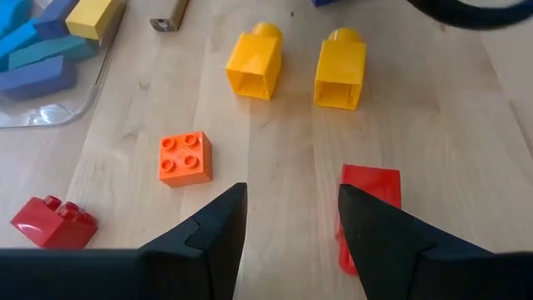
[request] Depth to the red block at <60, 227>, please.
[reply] Approx. 163 mm
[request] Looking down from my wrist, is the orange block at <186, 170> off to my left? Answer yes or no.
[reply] Yes
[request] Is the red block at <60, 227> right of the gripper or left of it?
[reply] Left
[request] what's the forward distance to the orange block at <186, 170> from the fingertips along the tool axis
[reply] Approx. 69 mm
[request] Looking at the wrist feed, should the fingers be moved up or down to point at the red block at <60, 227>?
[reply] Down
